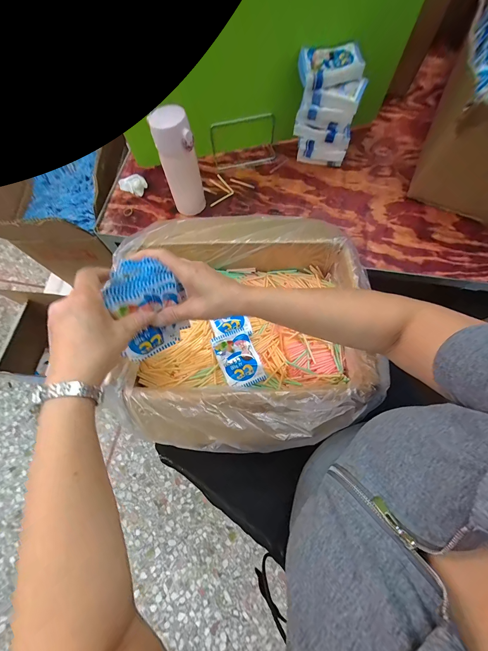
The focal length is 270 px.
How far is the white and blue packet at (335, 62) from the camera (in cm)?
51.8
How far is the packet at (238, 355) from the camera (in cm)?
47.9
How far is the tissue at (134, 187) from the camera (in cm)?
62.9
